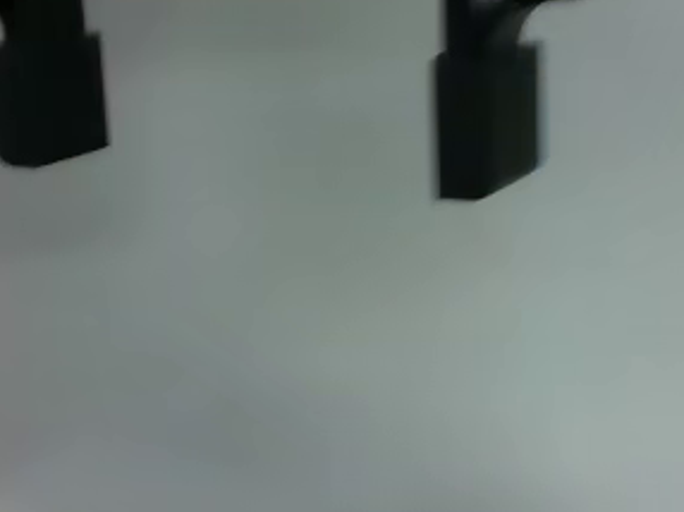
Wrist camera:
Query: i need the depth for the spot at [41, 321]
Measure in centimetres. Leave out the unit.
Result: 26.6
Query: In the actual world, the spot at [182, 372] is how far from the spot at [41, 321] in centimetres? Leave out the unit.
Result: 2.8
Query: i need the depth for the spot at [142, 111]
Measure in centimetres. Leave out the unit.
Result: 27.7
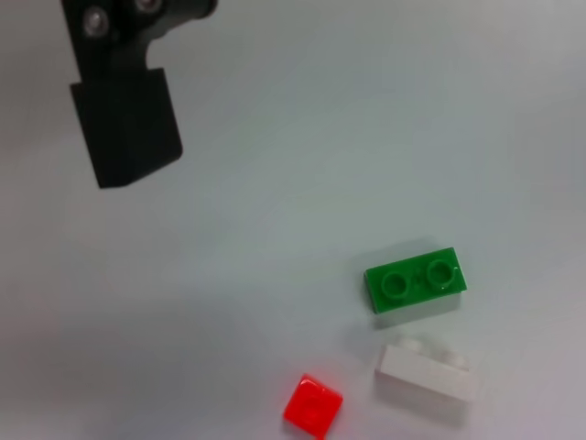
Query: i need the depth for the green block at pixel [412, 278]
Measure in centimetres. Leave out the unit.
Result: 19.2
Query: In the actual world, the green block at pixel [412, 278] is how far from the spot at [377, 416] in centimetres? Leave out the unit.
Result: 4.9
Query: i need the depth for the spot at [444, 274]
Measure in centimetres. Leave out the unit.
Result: 19.1
